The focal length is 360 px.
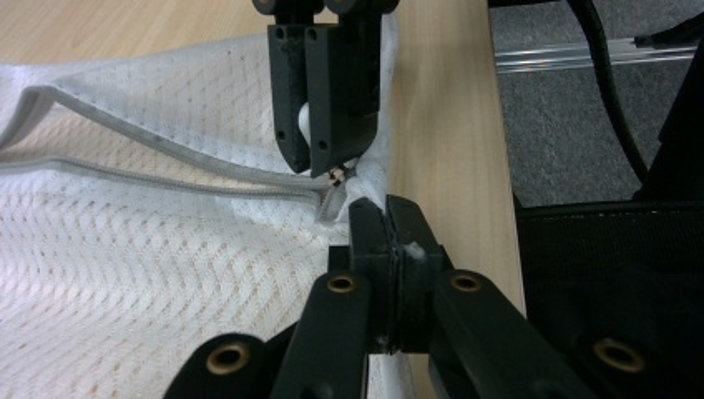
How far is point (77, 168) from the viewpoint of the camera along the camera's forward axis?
0.518 feet

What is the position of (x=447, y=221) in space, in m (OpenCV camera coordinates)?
(0.032, 0.008, 0.123)

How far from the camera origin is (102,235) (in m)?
0.137

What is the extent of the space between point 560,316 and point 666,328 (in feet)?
0.126

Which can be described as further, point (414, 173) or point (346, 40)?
point (414, 173)

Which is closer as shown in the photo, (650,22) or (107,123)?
(107,123)

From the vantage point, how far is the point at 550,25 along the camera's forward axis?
1194 mm

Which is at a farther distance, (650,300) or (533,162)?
(533,162)

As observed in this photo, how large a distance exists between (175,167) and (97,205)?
3.3cm

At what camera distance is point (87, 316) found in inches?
4.98

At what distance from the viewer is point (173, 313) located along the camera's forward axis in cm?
12.2

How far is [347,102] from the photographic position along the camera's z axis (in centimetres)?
9.3

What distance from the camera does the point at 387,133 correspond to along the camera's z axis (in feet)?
0.464

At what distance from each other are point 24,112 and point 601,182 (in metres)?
1.067

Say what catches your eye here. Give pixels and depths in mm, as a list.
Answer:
- grey zipper track [168,148]: 158 mm

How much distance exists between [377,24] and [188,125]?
0.355 ft

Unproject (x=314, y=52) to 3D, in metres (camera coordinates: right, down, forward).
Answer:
(-0.009, -0.035, 0.085)

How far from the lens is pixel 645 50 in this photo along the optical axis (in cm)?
117.2
